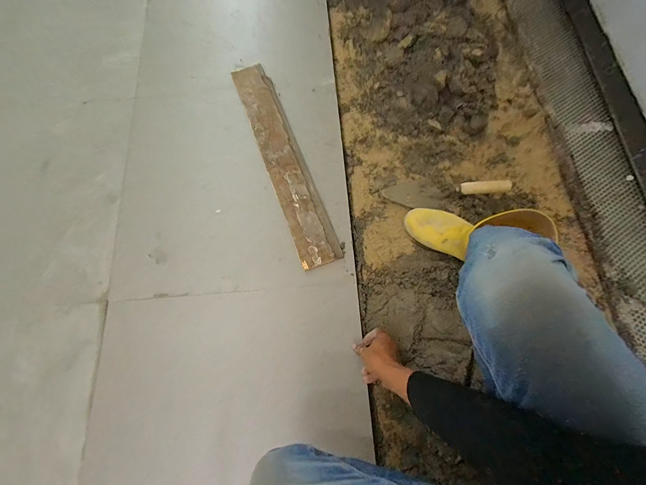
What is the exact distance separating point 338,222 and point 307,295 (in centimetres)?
20.0

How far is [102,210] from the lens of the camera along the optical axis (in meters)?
0.772

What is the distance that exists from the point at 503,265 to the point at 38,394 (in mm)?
926

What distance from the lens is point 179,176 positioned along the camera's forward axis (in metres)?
0.826

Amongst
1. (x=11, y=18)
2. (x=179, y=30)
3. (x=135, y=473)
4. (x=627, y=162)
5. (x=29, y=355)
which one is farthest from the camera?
(x=11, y=18)

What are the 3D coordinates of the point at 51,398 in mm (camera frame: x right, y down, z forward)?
(-590, 339, 634)

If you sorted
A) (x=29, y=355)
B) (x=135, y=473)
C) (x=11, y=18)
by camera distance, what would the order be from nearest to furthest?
(x=135, y=473) < (x=29, y=355) < (x=11, y=18)

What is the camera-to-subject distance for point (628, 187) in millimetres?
761

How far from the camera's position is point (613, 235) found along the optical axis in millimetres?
731

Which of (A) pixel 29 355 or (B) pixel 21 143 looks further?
(B) pixel 21 143

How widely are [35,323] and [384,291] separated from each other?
83.6 centimetres

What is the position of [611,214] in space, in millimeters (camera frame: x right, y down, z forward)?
(737, -72, 747)

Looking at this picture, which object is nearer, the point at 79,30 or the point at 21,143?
the point at 21,143

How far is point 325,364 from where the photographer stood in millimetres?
667

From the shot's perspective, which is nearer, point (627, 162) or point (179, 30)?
point (627, 162)

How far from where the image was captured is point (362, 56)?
3.030 feet

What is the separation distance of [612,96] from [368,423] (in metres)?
1.065

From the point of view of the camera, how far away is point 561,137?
82.6 cm

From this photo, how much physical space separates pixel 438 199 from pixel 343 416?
0.580 metres

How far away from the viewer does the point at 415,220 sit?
758 millimetres

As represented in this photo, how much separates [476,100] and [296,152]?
55.2 cm

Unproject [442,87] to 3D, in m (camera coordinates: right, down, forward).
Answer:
(0.329, -0.427, 0.806)

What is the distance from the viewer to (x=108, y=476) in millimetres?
590
